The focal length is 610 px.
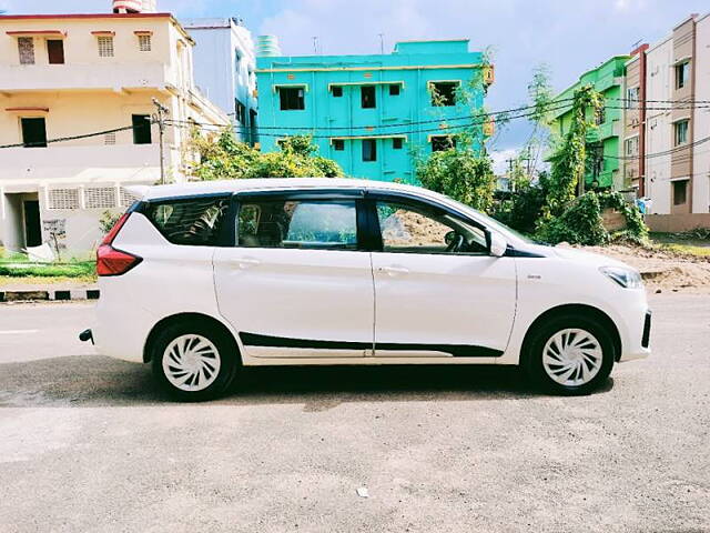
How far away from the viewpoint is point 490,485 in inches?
137

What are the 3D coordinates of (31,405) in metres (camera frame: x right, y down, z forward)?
(-2.73, 1.18, 5.15)

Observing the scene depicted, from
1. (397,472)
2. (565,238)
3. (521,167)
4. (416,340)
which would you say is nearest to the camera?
(397,472)

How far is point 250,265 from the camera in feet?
16.2

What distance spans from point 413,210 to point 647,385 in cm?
259

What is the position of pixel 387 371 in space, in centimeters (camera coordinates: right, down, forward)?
(32, 103, 597)

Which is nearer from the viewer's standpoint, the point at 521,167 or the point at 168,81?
the point at 168,81

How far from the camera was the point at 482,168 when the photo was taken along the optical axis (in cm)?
2591

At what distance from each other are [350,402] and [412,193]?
1.81 meters

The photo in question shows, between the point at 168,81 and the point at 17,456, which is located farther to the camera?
the point at 168,81

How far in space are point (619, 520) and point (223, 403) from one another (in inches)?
123

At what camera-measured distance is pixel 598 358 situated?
5.03 m

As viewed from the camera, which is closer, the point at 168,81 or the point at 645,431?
the point at 645,431

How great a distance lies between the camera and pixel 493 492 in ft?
11.2

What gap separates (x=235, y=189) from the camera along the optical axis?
5172mm

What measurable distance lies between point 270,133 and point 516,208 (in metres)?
14.9

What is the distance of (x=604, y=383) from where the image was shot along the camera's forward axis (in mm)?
5418

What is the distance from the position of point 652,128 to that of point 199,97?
2691 cm

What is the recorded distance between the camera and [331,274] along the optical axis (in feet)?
16.2

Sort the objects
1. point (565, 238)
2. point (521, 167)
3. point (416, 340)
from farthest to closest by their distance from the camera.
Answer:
1. point (521, 167)
2. point (565, 238)
3. point (416, 340)

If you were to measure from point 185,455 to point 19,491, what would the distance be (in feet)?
3.14

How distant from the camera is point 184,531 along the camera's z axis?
9.99ft

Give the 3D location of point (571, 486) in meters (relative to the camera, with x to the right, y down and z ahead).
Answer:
(1.23, 1.25, 3.45)
